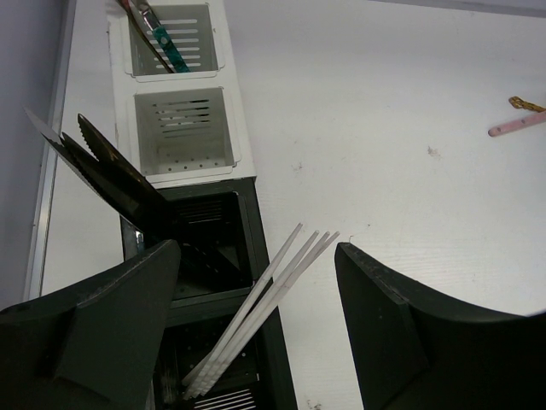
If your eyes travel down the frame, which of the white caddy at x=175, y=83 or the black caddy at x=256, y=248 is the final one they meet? the black caddy
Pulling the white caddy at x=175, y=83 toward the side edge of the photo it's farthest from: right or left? right
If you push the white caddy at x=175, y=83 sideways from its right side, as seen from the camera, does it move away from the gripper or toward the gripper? away from the gripper
